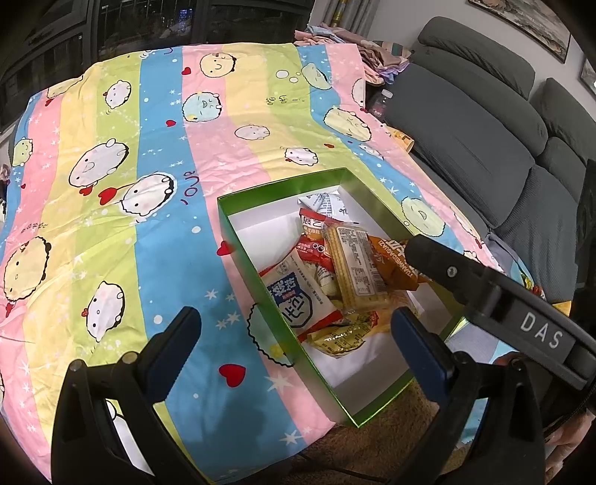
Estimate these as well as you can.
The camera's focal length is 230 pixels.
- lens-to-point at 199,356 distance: 20 cm.
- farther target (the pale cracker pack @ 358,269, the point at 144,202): The point at 144,202.
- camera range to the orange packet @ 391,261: 22 cm.
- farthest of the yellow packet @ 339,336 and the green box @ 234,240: The green box.
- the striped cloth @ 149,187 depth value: 33 cm.
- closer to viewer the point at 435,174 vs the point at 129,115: The point at 129,115.
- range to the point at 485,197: 55 cm.
